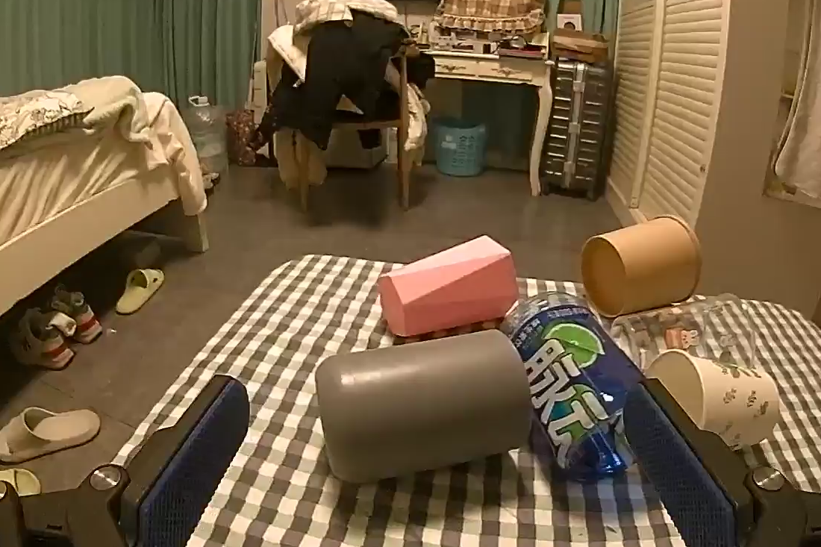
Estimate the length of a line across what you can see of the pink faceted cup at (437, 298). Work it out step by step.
True span ≈ 10.7 cm
Edges: (384, 318), (515, 269)
Span in pixels = √((515 - 384)² + (318 - 269)²) = 140 px
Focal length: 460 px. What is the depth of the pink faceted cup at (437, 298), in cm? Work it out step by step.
Depth = focal length × true span / span in pixels = 460 × 10.7 / 140 = 35.2 cm
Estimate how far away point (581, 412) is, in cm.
20.9
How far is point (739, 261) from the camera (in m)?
1.183
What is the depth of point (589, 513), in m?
0.207
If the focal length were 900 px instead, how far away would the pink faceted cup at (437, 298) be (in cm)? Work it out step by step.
Depth = focal length × true span / span in pixels = 900 × 10.7 / 140 = 68.8 cm
